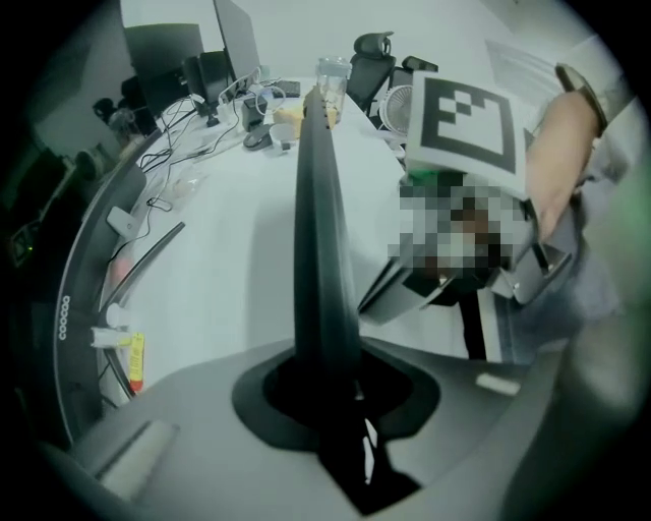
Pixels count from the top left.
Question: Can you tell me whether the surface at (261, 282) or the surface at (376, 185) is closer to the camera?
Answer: The surface at (261, 282), it seems.

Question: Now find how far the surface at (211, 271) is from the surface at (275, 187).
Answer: I'd say 0.158 m.

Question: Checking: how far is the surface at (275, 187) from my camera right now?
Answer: Roughly 0.227 m.

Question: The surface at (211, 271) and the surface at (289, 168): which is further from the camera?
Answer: The surface at (289, 168) is more distant.

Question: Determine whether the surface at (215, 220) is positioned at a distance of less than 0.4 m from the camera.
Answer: yes

